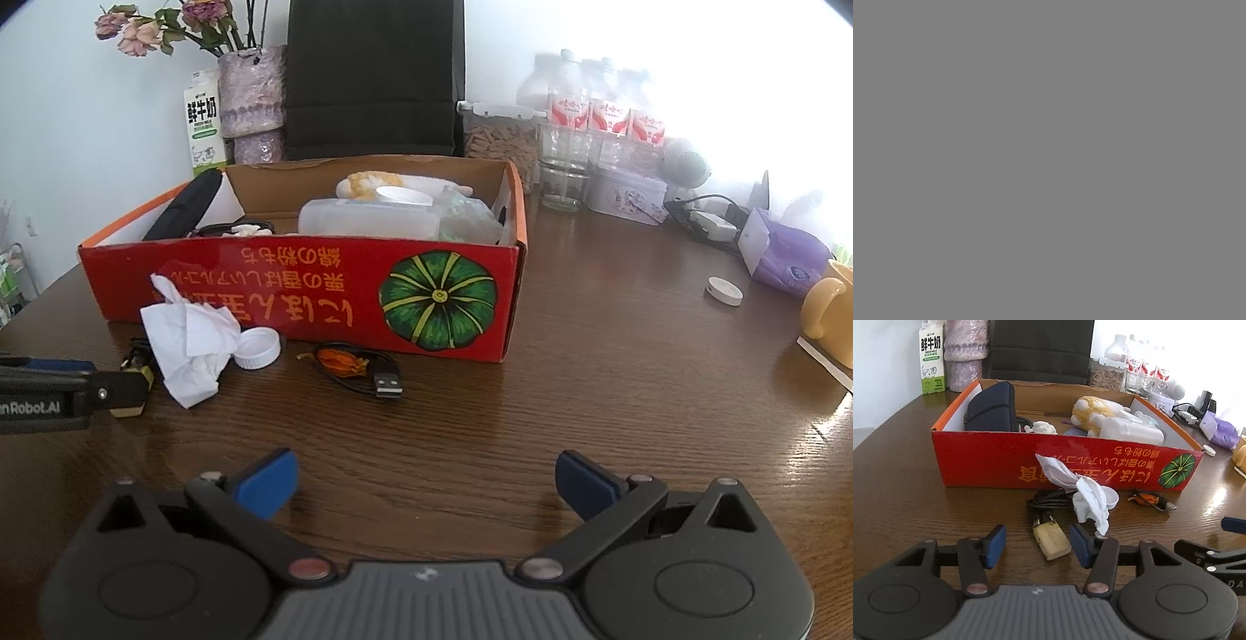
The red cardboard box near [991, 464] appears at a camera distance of 0.199 m.
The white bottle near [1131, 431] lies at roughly 0.236 m from the camera.
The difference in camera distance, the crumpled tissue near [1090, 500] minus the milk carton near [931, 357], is -0.272 m.
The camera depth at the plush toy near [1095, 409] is 0.312 m.
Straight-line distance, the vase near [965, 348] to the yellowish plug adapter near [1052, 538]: 0.510 m.
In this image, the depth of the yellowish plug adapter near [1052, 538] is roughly 0.169 m.
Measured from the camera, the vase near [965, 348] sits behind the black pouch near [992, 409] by 0.191 m.
